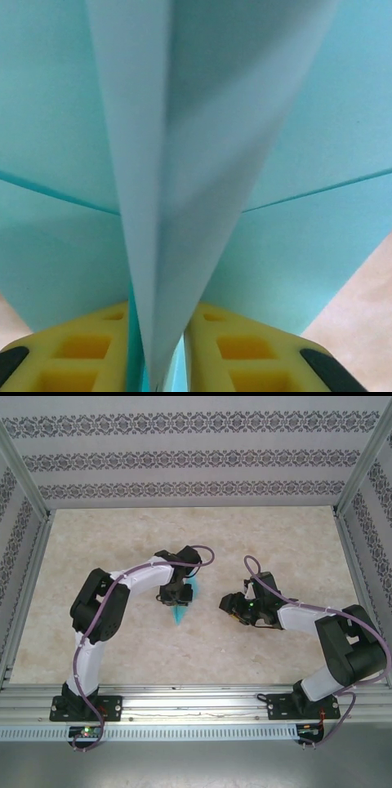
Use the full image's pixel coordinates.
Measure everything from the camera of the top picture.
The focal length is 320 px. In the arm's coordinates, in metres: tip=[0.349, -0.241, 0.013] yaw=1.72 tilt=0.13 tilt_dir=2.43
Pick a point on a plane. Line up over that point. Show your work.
Plane: pixel (28, 123)
Where the gripper would land: (163, 315)
Error right in the image ≈ -0.030 m
Error up in the image ≈ 0.056 m
Image right, in the arm's axes = (cos(yaw), sin(yaw)) = (cos(1.72), sin(1.72)) = (-0.149, 0.989)
Image up, in the arm's axes = (-sin(yaw), cos(yaw)) = (-0.989, -0.149)
Move = error right · image right + error up · image up = -0.030 · (-0.149, 0.989) + 0.056 · (-0.989, -0.149) = (-0.051, -0.038) m
Goal = tip + move = (0.349, -0.241) + (-0.051, -0.038) = (0.298, -0.279) m
Distance to move = √((-0.051)² + (-0.038)²) = 0.064 m
Lined up before moving (within 0.02 m)? 0.064 ≥ 0.02, so no
